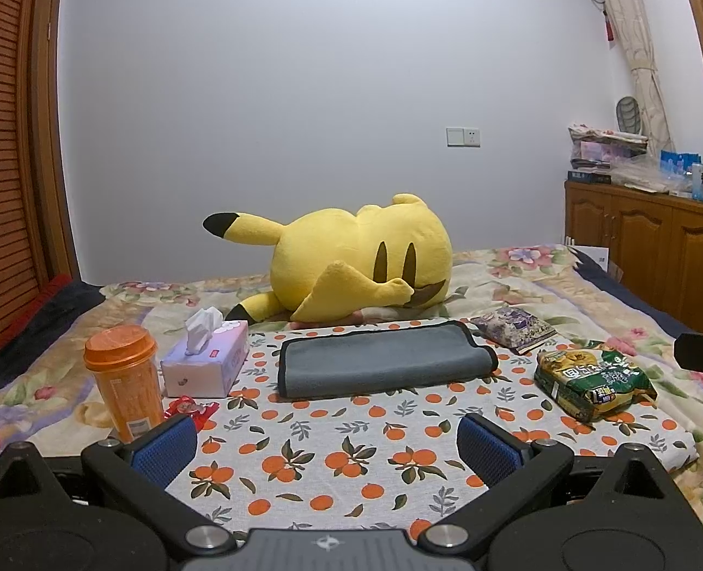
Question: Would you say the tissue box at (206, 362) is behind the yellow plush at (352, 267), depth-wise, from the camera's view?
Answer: nope

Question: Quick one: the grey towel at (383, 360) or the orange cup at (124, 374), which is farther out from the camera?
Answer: The grey towel is further away.

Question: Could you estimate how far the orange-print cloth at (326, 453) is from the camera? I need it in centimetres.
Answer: 39.8 cm from the camera.

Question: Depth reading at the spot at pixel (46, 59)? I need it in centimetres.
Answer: It's about 134.8 cm away.

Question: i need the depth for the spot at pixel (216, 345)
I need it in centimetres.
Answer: About 54.0 cm.

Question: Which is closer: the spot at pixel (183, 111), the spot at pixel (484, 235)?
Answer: It's the spot at pixel (183, 111).

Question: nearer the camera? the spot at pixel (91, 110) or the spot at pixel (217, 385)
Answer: The spot at pixel (217, 385) is closer to the camera.

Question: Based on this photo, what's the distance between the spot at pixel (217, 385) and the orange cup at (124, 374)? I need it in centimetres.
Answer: Looks like 16.9 cm.

